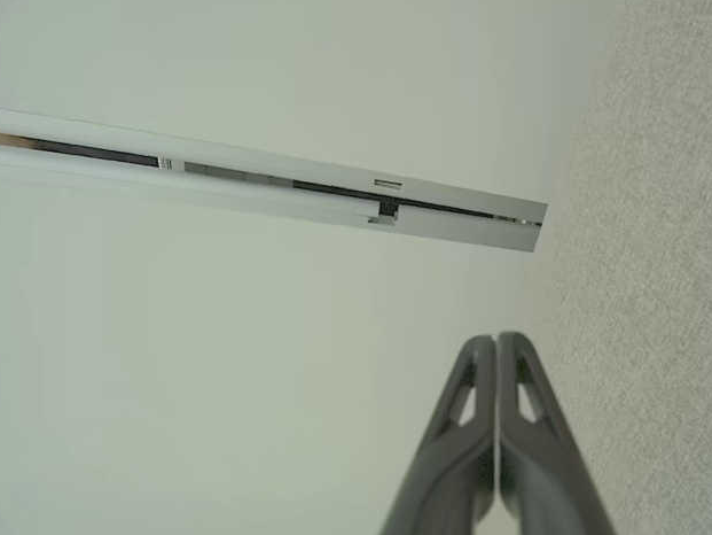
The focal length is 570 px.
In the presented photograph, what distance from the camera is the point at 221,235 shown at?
83.2 centimetres

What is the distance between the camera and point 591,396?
28.4 cm

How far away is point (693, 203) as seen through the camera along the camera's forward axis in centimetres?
22.0

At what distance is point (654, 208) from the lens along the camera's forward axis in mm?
251

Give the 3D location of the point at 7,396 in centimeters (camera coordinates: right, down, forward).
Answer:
(-54.3, 20.7, 99.8)

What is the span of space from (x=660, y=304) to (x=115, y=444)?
100.8 centimetres

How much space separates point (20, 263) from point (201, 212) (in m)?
0.268

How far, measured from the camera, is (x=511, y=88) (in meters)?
0.700

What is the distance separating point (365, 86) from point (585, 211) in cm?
44.0

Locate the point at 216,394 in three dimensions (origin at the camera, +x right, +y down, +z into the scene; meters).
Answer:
(-0.222, 0.206, 0.968)

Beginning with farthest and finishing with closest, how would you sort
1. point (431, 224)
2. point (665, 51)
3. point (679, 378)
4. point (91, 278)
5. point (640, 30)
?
point (91, 278) → point (431, 224) → point (640, 30) → point (665, 51) → point (679, 378)

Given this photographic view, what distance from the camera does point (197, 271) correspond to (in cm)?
86.1

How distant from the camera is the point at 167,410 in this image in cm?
99.1

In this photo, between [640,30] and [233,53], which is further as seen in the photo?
[233,53]

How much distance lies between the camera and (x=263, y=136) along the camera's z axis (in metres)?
0.762

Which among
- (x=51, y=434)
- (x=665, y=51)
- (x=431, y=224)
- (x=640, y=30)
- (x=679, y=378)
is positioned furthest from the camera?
(x=51, y=434)

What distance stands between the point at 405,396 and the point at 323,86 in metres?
0.500

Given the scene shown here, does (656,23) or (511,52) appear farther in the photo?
(511,52)

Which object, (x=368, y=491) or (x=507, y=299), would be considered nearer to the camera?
(x=507, y=299)

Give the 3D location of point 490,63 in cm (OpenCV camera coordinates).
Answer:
(16.1, -24.7, 68.8)

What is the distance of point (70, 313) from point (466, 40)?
676mm

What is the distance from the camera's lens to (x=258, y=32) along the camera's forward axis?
0.705 meters

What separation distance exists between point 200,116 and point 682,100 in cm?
62.4
